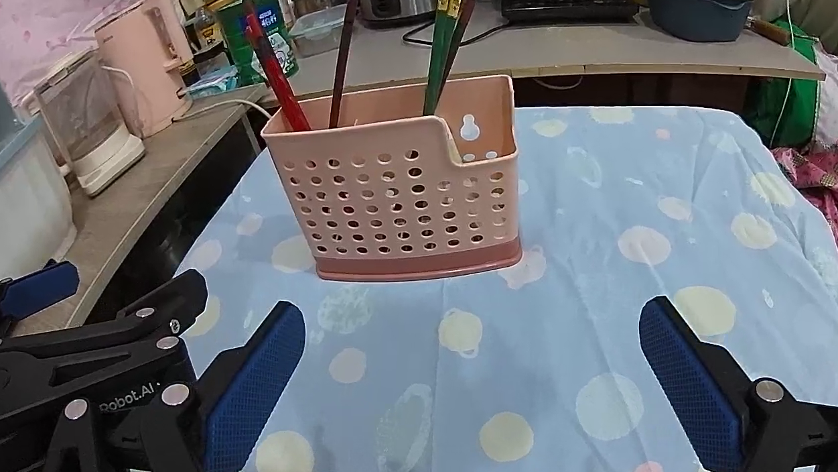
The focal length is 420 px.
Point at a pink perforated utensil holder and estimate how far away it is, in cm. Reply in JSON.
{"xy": [394, 194], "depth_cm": 29.7}
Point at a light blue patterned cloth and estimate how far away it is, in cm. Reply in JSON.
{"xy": [506, 399], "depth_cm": 25.1}
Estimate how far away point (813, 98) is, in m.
0.651
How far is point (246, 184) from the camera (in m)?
0.483
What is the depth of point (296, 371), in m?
0.277
